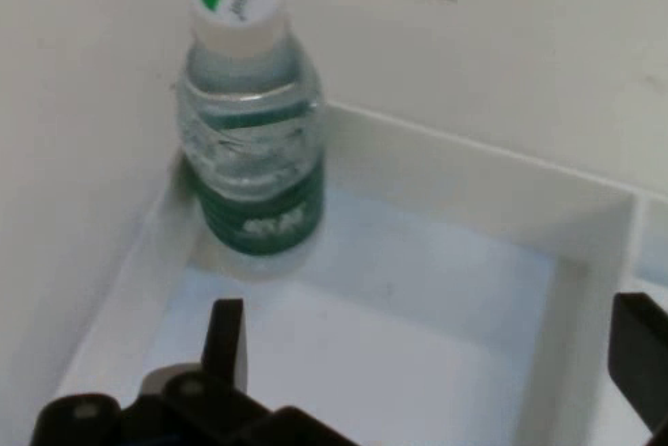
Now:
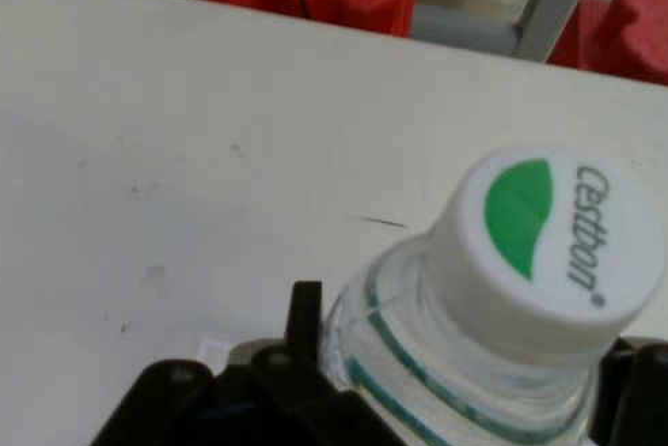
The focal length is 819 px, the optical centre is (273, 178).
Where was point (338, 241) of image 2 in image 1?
[373, 16]
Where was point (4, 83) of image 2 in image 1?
out of view
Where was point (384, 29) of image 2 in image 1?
out of view
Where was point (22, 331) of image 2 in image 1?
[81, 84]
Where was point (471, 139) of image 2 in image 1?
out of view
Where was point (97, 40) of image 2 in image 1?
out of view
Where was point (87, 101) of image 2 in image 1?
out of view
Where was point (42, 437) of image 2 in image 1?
[92, 167]
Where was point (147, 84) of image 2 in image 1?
out of view
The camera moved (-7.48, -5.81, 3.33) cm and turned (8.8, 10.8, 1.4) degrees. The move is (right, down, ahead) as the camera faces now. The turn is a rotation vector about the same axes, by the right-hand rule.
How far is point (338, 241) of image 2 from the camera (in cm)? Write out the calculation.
In image 1: (373, 16)
Lens distortion: small
Without the rotation = (373, 16) rotated by (-8.8, -10.8, -1.4) degrees = (215, 144)
Shift in x = 215 - 338 = -123 px
Pixels from centre = 215 - 273 = -58 px
Depth = (focal length * move right - pixels from centre * move ahead) / shift = (819 * (-7.48) - (-58) * 3.33) / (-123) = (-6126.12 - (-193.14)) / (-123) = -5932.98 / (-123) = 48.2 cm
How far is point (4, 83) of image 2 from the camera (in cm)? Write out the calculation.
In image 1: out of view, so can't triangulate
Depth by eye ~ 54.2 cm
